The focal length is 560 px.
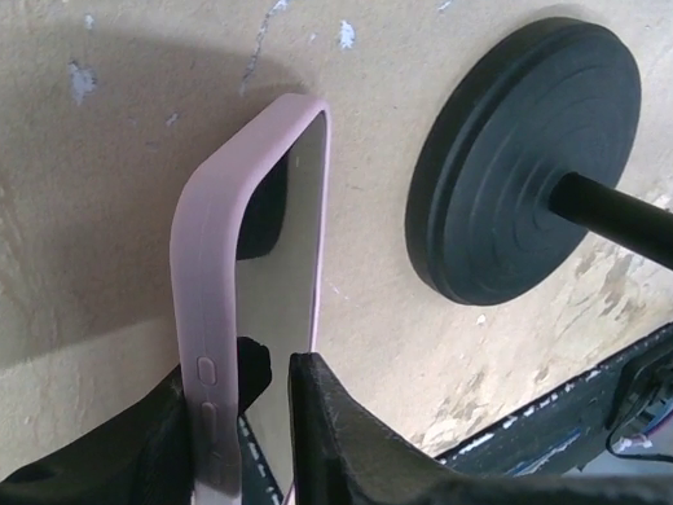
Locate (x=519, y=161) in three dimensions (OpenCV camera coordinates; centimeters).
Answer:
(6.1, -3.1, 19.5)

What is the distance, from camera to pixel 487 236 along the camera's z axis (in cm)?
20.5

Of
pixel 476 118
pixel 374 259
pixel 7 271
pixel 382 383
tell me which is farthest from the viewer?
pixel 382 383

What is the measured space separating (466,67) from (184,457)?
0.147m

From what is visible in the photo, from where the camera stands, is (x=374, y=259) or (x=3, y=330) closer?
(x=3, y=330)

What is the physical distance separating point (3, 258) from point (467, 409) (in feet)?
0.848

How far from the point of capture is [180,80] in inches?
5.09

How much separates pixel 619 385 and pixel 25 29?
1.510 feet

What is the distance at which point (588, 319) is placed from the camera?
35.5 cm

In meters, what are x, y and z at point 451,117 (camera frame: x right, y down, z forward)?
(0.036, -0.043, 0.185)

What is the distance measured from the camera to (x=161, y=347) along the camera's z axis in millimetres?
163

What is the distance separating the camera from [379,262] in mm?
206

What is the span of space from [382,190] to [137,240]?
0.275ft

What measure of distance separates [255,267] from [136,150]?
0.162ft

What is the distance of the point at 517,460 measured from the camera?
391 mm

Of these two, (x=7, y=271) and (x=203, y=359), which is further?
(x=7, y=271)

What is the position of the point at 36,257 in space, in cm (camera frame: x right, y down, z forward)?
(-7.2, 0.1, 12.7)

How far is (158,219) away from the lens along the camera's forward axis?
0.142m

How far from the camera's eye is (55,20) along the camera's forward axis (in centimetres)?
10.8

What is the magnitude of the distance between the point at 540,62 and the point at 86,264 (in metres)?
0.150

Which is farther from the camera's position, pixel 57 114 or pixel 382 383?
pixel 382 383

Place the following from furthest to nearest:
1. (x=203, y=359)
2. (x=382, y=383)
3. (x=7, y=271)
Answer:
(x=382, y=383)
(x=7, y=271)
(x=203, y=359)

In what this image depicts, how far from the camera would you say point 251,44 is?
0.447 feet
